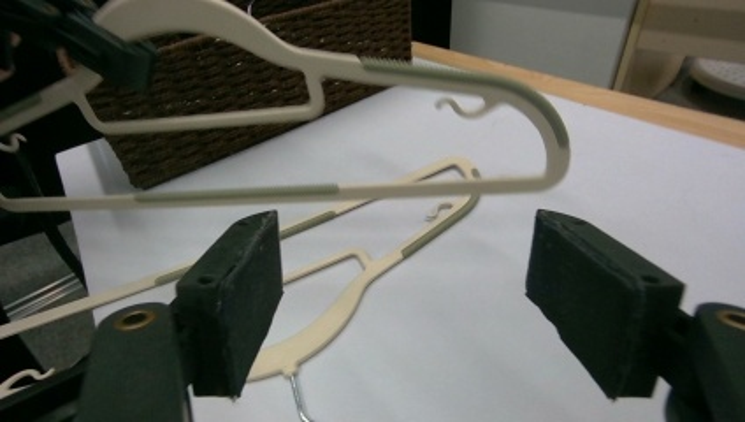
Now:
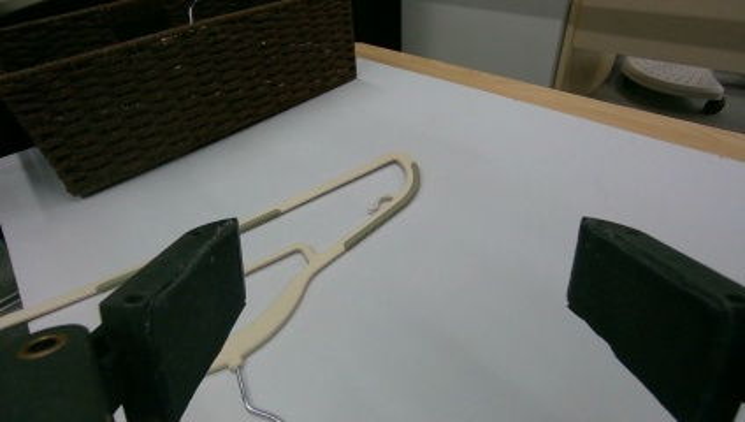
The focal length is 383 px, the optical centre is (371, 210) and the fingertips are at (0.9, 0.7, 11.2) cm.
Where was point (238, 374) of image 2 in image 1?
[292, 382]
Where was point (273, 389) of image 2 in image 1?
[325, 400]
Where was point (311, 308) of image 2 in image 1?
[368, 317]
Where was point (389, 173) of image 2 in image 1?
[448, 178]
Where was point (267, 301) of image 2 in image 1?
[323, 306]
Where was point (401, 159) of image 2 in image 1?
[461, 164]
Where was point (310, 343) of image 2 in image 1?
[366, 355]
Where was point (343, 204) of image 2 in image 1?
[400, 209]
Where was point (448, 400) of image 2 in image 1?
out of view
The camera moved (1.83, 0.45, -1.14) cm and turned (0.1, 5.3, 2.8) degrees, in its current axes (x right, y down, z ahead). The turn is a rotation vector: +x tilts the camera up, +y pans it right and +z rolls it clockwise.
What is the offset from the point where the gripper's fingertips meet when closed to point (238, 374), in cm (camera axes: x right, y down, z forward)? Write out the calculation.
In image 1: (292, 382)
Lens distortion: small
Without the rotation = (292, 382) rotated by (-0.1, -5.3, -2.8) degrees = (263, 391)
Disparity in x = 263 − 238 = 25 px
Pixels from centre = 263 − 371 = -108 px
Depth = (focal length × move right − pixels from centre × move ahead) / disparity = (383 × 1.83 − (-108) × (-1.14)) / 25 = (700.89 − 123.12) / 25 = 577.77 / 25 = 23.1 cm
Right of the camera = (x − centre x) × depth / focal length = (238 − 371) × 23.1 / 383 = -8.0 cm
Down from the camera = (y − centre y) × depth / focal length = (374 − 210) × 23.1 / 383 = 9.9 cm
From the fingertips = (right, down, depth) − fingertips = (-8.0, 9.9, 23.1) − (0.9, 0.7, 11.2) = (-8.9, 9.2, 11.9) cm
Would the fingertips close on that exact spot? no
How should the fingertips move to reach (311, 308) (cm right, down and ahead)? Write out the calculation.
In image 1: (368, 317)
Lens distortion: small
Without the rotation = (368, 317) rotated by (-0.1, -5.3, -2.8) degrees = (338, 319)
Disparity in x = 338 − 311 = 27 px
Pixels from centre = 338 − 371 = -33 px
Depth = (focal length × move right − pixels from centre × move ahead) / disparity = (383 × 1.83 − (-33) × (-1.14)) / 27 = (700.89 − 37.62) / 27 = 663.27 / 27 = 24.6 cm
Right of the camera = (x − centre x) × depth / focal length = (311 − 371) × 24.6 / 383 = -3.9 cm
Down from the camera = (y − centre y) × depth / focal length = (308 − 210) × 24.6 / 383 = 6.3 cm
From the fingertips = (right, down, depth) − fingertips = (-3.9, 6.3, 24.6) − (0.9, 0.7, 11.2) = (-4.8, 5.6, 13.4) cm
Would the fingertips close on that exact spot? no
